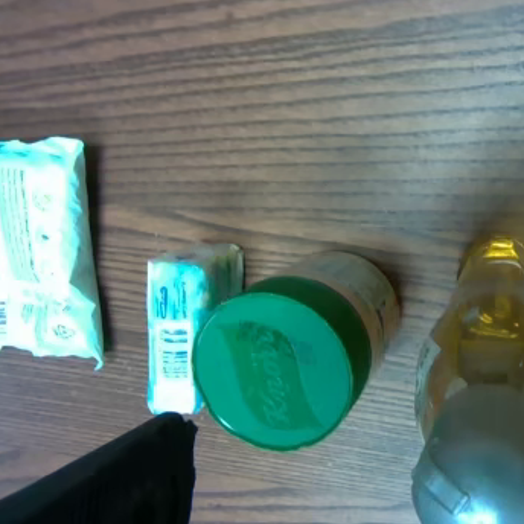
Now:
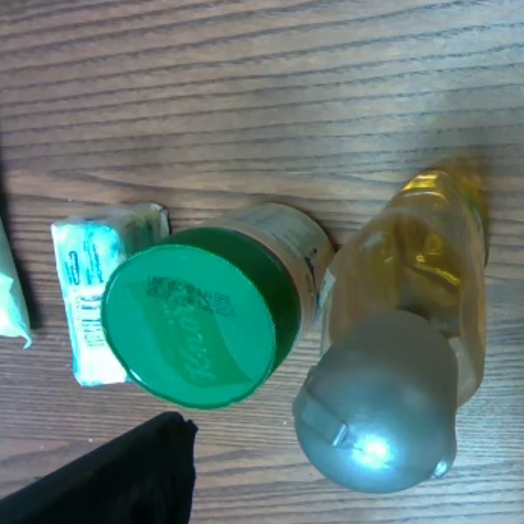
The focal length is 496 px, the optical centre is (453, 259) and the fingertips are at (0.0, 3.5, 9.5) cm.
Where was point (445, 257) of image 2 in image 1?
out of view
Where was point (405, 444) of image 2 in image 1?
[519, 517]
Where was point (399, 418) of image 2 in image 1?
[514, 492]
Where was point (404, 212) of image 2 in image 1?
[496, 285]
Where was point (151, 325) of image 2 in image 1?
[236, 366]
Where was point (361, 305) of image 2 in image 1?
[461, 374]
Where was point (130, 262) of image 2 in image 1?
[225, 306]
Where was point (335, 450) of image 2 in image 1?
[454, 519]
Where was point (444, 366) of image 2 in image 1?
out of view
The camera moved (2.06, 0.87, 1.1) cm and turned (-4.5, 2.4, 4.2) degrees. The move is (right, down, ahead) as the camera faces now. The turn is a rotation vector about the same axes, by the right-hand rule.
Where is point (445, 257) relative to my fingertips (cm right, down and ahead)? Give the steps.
Same point in image 1: out of view, so can't triangulate
Depth ≈ 13.0 cm
Right of the camera = (x − centre x) × depth ÷ focal length = (445 − 453) × 13.0 ÷ 496 = -0.2 cm
Down from the camera = (y − centre y) × depth ÷ focal length = (257 − 259) × 13.0 ÷ 496 = -0.1 cm
Offset = (right, down, depth) − fingertips = (-0.2, -0.1, 13.0) − (0.0, 3.5, 9.5) = (-0.2, -3.6, 3.5) cm
Would closing now pinch that exact spot? no
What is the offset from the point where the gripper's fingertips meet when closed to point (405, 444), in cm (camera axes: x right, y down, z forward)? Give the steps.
Same point in image 1: (519, 517)
Lens distortion: small
With the camera's turn undone = (519, 517) rotated by (4.5, -2.4, -4.2) degrees = (513, 464)
Shift in x = 513 − 405 = 108 px
Pixels from centre = 513 − 453 = 60 px
Depth = (focal length × move right − pixels from centre × move ahead) ÷ shift = (496 × 2.06 − 60 × 1.1) ÷ 108 = (1021.76 − 66) ÷ 108 = 955.76 ÷ 108 = 8.8 cm
Right of the camera = (x − centre x) × depth ÷ focal length = (405 − 453) × 8.8 ÷ 496 = -0.9 cm
Down from the camera = (y − centre y) × depth ÷ focal length = (444 − 259) × 8.8 ÷ 496 = 3.3 cm
Offset = (right, down, depth) − fingertips = (-0.9, 3.3, 8.8) − (0.0, 3.5, 9.5) = (-0.9, -0.2, -0.7) cm
Would closing now pinch that exact spot? yes
